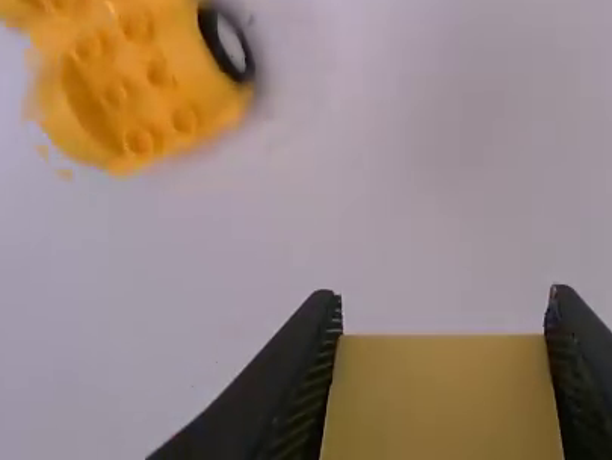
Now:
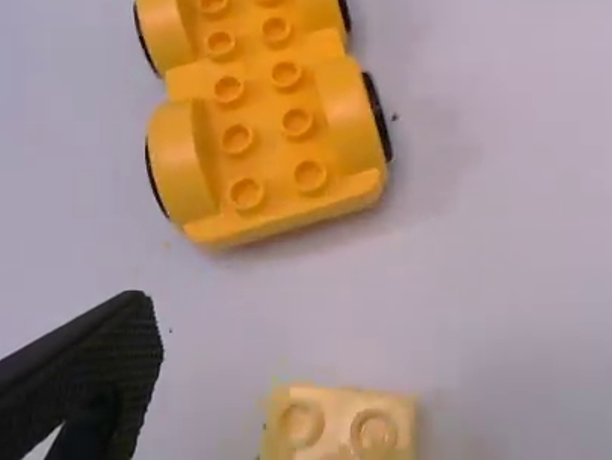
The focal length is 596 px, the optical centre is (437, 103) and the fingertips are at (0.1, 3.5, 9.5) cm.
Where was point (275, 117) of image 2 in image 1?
[139, 66]
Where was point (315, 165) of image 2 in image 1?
[185, 109]
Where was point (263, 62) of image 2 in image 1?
[109, 10]
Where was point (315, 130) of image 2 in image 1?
[174, 79]
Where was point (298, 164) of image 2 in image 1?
[172, 111]
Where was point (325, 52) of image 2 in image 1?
out of view
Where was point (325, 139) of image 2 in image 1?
[187, 84]
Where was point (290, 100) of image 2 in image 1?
[146, 49]
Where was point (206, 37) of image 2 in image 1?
out of view
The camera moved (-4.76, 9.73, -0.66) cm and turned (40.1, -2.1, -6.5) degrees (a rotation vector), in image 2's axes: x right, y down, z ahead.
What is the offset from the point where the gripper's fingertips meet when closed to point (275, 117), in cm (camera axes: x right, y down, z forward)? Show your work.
In image 1: (139, 66)
Lens distortion: small
With the camera's turn undone = (139, 66) rotated by (-40.1, 2.1, 6.5) degrees = (87, 494)
Disparity in y = 494 - 117 = 377 px
Pixels from centre = 494 - 103 = 391 px
Depth = (focal length * move down - pixels from centre * move ahead) / disparity = (596 * 9.73 - 391 * (-0.66)) / 377 = (5799.08 - (-258.06)) / 377 = 6057.14 / 377 = 16.1 cm
Right of the camera = (x - centre x) * depth / focal length = (275 - 437) * 16.1 / 596 = -4.4 cm
Down from the camera = (y - centre y) * depth / focal length = (117 - 103) * 16.1 / 596 = 0.4 cm
Offset = (right, down, depth) - fingertips = (-4.4, 0.4, 16.1) - (0.1, 3.5, 9.5) = (-4.5, -3.1, 6.6) cm
Between the fingers? no
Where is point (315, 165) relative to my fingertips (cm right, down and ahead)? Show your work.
In image 1: (185, 109)
Lens distortion: small
With the camera's turn undone = (185, 109) rotated by (-40.1, 2.1, 6.5) degrees = (115, 567)
Disparity in y = 567 - 165 = 402 px
Pixels from centre = 567 - 103 = 464 px
Depth = (focal length * move down - pixels from centre * move ahead) / disparity = (596 * 9.73 - 464 * (-0.66)) / 402 = (5799.08 - (-306.24)) / 402 = 6105.32 / 402 = 15.2 cm
Right of the camera = (x - centre x) * depth / focal length = (315 - 437) * 15.2 / 596 = -3.1 cm
Down from the camera = (y - centre y) * depth / focal length = (165 - 103) * 15.2 / 596 = 1.6 cm
Offset = (right, down, depth) - fingertips = (-3.1, 1.6, 15.2) - (0.1, 3.5, 9.5) = (-3.2, -1.9, 5.7) cm
Between the fingers? no
